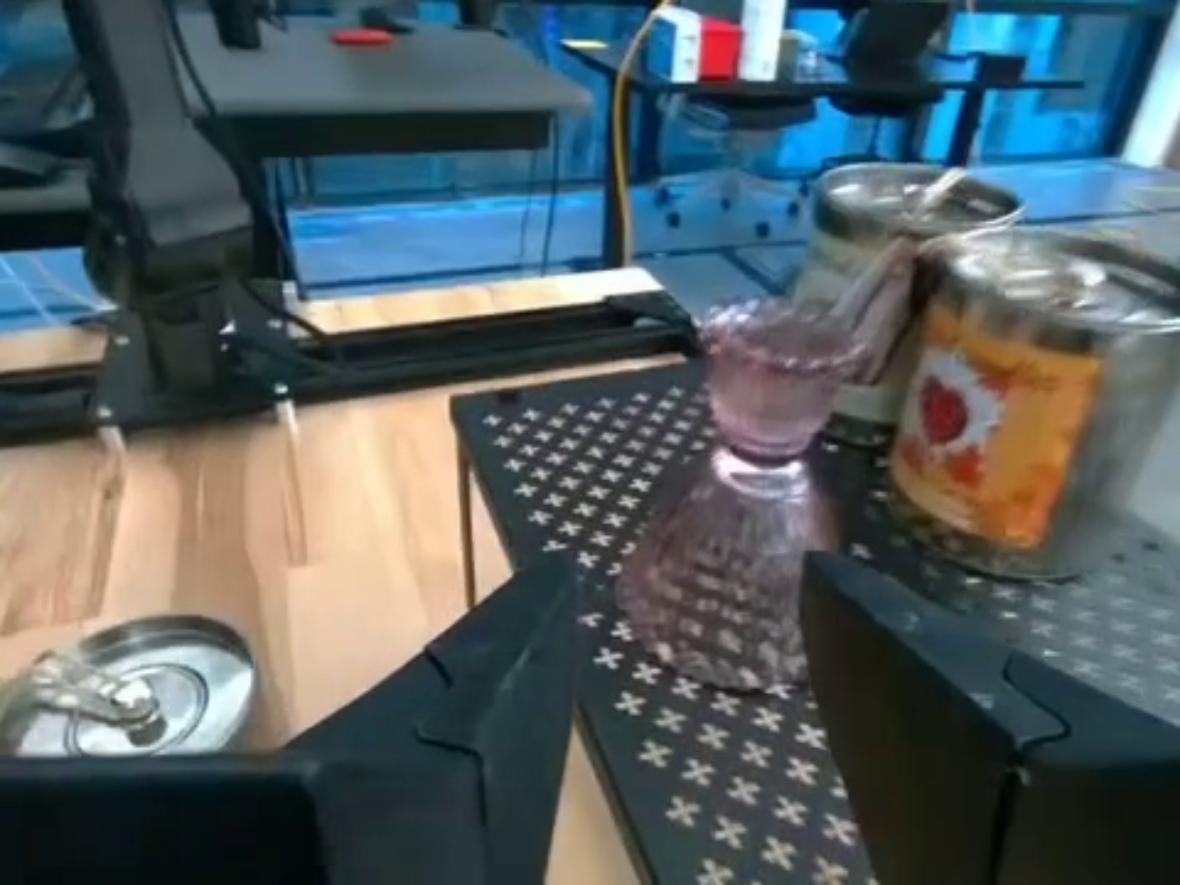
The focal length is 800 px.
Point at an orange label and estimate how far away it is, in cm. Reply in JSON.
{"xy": [996, 406], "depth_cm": 22.8}
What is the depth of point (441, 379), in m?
0.599
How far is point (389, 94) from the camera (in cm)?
80.0
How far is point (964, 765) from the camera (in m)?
0.065
